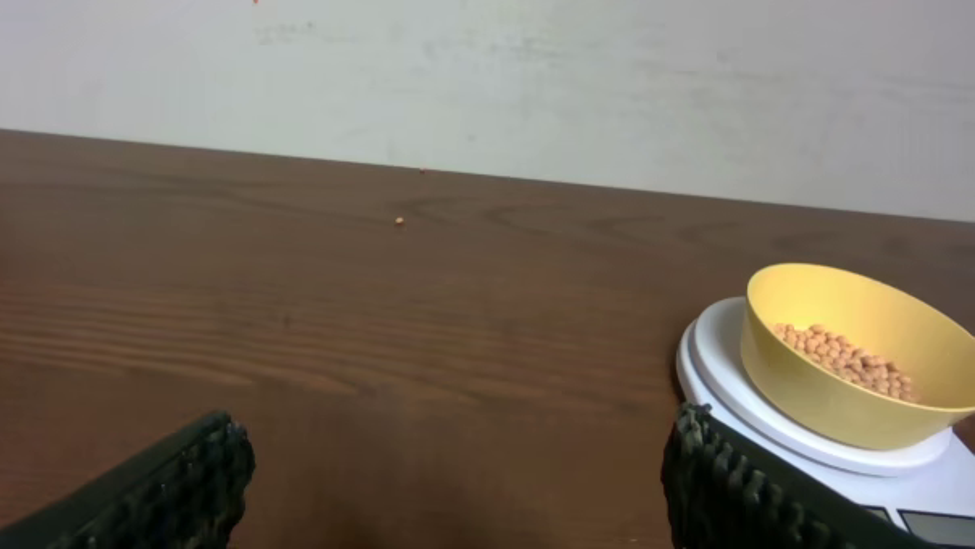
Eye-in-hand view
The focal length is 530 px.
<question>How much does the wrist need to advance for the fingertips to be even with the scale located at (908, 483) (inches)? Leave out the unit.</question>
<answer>4.8</answer>
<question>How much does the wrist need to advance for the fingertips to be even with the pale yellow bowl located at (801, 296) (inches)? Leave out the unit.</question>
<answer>8.7</answer>
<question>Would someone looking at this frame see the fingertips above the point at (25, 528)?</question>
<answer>yes</answer>
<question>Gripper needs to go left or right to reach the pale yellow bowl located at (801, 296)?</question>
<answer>right</answer>
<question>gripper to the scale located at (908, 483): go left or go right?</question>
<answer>right</answer>
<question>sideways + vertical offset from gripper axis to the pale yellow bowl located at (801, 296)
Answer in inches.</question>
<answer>8.6 right and 3.8 down</answer>
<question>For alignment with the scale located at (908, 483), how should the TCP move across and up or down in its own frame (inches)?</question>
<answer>9.2 right and 6.0 down</answer>
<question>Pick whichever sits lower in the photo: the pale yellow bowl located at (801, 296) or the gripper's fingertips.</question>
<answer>the gripper's fingertips</answer>
